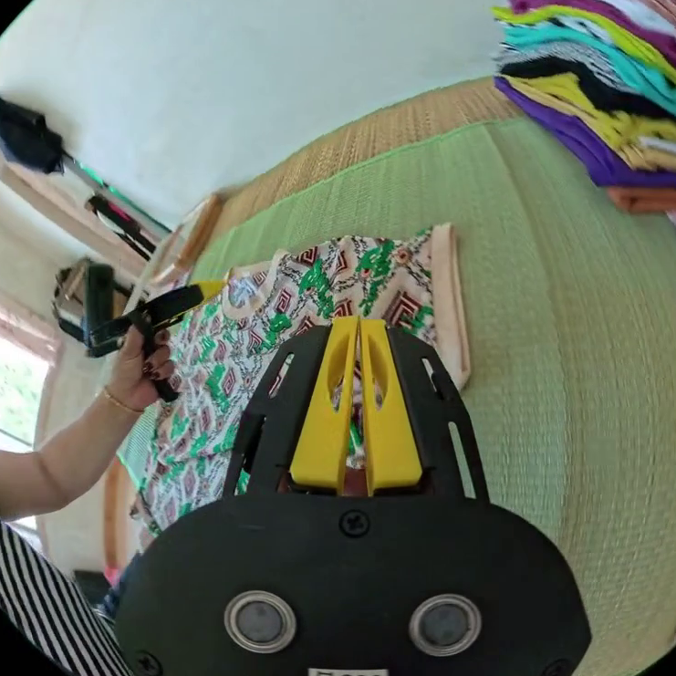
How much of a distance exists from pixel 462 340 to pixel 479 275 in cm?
6.4

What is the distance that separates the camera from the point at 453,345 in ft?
0.627

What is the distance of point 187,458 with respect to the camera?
35.5 cm

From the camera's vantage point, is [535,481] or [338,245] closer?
[535,481]

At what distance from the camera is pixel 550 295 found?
15.7 centimetres

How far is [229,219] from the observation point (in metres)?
0.686

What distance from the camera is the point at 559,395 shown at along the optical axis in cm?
13.2

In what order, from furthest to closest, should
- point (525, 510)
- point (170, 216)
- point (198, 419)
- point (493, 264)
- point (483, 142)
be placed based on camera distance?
point (170, 216)
point (198, 419)
point (483, 142)
point (493, 264)
point (525, 510)

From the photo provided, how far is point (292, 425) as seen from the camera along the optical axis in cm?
7.2

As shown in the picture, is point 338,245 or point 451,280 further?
point 338,245

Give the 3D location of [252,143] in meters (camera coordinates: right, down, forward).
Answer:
(-0.266, -0.568, 0.604)

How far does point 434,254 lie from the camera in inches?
9.06

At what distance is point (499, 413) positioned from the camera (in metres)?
0.154

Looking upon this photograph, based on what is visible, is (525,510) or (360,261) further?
(360,261)

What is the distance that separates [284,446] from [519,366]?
0.173m

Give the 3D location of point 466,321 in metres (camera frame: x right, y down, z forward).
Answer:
(0.106, -0.013, 0.195)

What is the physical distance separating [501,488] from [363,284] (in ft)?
0.744

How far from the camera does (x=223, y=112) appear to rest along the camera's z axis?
50.2 centimetres

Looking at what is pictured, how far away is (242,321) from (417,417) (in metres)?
0.373

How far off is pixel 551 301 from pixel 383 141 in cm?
41.5

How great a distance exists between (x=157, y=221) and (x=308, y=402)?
1.398 metres

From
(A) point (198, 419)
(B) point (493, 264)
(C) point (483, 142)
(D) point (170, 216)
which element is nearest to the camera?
(B) point (493, 264)

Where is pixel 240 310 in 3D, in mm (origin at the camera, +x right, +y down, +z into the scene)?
(-164, -45, 411)
